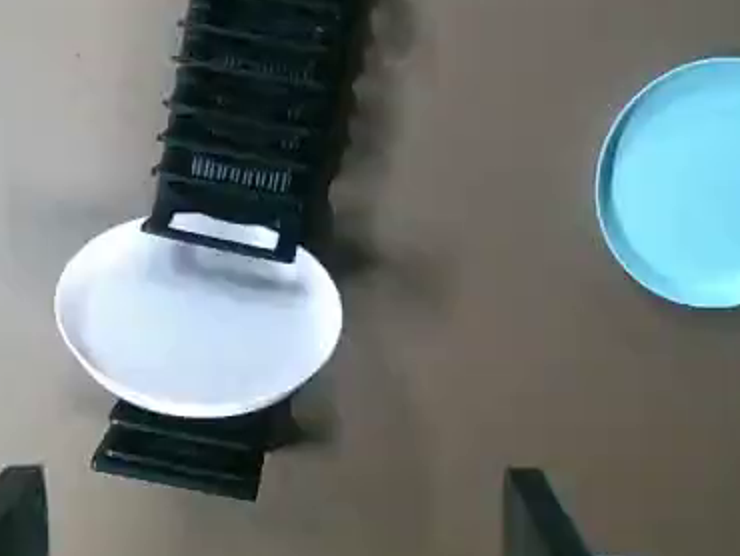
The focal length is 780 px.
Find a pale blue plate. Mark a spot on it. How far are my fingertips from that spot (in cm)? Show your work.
Where the fingertips would meet: at (280, 474), depth ~ 15.6 cm
Pale blue plate: at (723, 175), depth ~ 57.9 cm
Ahead = object depth - fingertip depth = 57.9 - 15.6 = 42.3 cm
Right of the fingertips ~ 30.9 cm
Down from the fingertips ~ -7.6 cm
Straight-line distance = sqrt(ahead**2 + right**2 + down**2) = sqrt(42.3**2 + 30.9**2 + (-7.6)**2) = 52.9 cm
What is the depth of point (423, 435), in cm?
61.4
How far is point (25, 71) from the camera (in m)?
0.58
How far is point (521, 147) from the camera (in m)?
0.58
